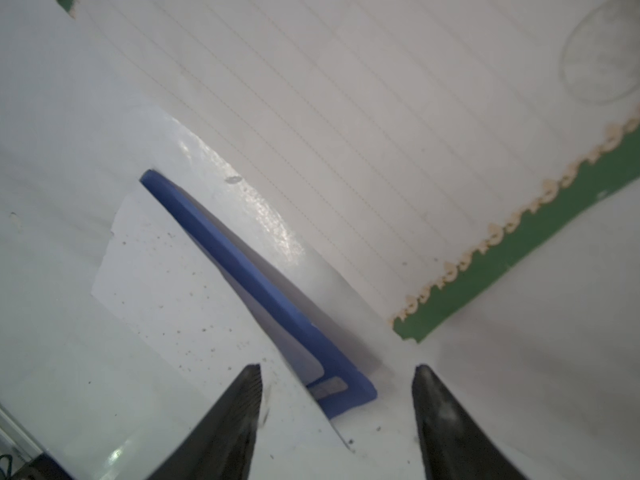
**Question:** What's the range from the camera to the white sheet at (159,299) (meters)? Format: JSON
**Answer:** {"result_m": 0.140}

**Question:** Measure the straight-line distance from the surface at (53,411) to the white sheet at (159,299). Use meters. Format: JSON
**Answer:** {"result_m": 0.167}

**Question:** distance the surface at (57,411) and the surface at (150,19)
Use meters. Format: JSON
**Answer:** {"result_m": 0.261}

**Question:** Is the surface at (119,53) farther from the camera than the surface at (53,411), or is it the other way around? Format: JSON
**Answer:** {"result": "surface at (53,411)"}

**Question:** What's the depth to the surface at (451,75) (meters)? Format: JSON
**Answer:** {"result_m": 0.070}

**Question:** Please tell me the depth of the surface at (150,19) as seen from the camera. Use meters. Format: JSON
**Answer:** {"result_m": 0.092}

